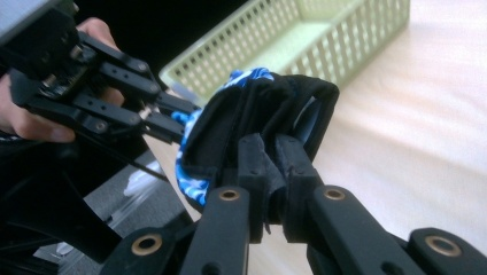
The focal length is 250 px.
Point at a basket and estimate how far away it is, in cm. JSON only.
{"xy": [315, 38], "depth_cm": 23.7}
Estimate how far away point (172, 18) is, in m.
1.042
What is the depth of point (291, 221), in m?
0.076
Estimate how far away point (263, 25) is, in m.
0.426
